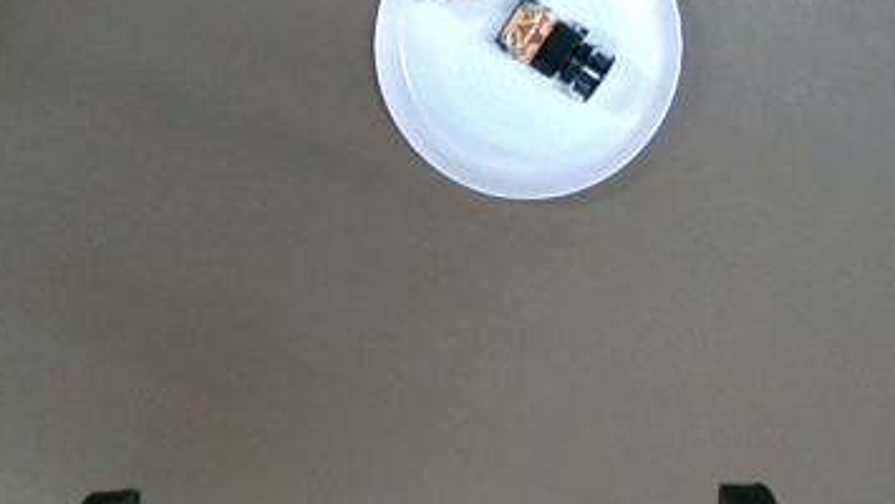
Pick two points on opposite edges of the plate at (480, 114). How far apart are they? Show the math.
Real span ≈ 18.5 cm
Edge pixels: (374, 45), (681, 45)
Span in pixels = 681 − 374 = 307 px
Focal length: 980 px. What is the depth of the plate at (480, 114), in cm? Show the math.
Depth = focal length × real span ÷ span in pixels = 980 × 18.5 ÷ 307 = 59.1 cm
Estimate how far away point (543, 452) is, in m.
0.64
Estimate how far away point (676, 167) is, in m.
0.61
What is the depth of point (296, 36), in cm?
61.2
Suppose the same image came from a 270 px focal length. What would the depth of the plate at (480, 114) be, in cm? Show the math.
Depth = focal length × real span ÷ span in pixels = 270 × 18.5 ÷ 307 = 16.3 cm
